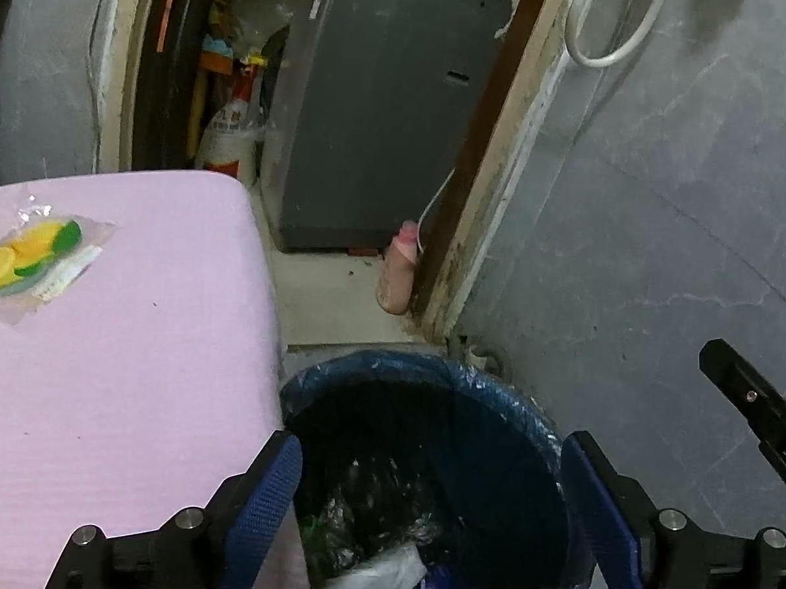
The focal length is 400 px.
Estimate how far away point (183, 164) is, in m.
1.150
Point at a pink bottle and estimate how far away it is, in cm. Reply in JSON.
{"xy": [397, 271], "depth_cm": 96.9}
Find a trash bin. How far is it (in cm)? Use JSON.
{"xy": [530, 413], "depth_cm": 34.1}
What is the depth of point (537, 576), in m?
0.279
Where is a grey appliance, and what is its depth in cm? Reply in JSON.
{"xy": [385, 107], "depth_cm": 89.5}
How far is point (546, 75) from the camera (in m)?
0.603
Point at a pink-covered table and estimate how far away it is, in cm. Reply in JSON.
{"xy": [98, 387], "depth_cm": 11.5}
